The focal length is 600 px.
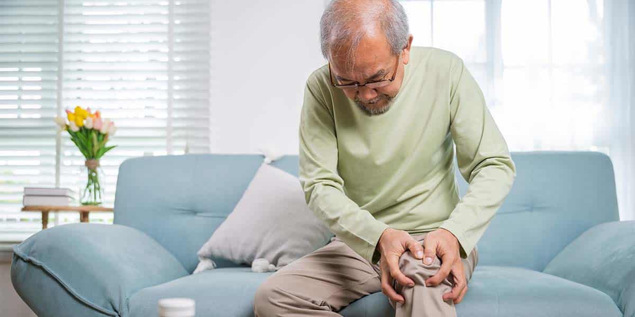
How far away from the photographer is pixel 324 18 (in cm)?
151

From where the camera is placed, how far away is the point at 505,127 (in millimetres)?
3191

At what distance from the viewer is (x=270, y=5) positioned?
3309 mm

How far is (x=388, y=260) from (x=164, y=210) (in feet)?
4.36

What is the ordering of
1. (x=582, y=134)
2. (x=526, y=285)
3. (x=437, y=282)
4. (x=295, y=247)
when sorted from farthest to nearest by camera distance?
(x=582, y=134) → (x=295, y=247) → (x=526, y=285) → (x=437, y=282)

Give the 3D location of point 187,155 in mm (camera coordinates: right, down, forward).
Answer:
(-562, -15, 2582)

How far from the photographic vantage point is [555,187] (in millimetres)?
2346

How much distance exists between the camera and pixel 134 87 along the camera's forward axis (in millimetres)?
3477

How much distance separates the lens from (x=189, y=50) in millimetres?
3459

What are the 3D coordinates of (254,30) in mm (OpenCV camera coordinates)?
(-349, -706, 3309)

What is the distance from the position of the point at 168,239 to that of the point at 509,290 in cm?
134

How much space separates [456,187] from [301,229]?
0.65 meters

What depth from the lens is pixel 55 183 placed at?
11.3 feet

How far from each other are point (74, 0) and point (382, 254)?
9.52 ft

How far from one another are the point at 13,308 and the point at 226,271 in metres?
1.79

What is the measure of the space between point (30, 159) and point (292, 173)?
1852mm

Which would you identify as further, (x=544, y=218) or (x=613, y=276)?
(x=544, y=218)

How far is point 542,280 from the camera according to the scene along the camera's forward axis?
1.80 metres

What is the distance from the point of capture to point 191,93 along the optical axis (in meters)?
3.46

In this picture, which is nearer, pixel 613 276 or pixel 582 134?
pixel 613 276

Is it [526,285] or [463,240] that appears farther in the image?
[526,285]

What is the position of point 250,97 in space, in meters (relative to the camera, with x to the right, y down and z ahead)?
(-0.37, -0.34, 3.29)

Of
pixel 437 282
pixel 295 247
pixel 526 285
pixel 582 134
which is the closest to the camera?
pixel 437 282
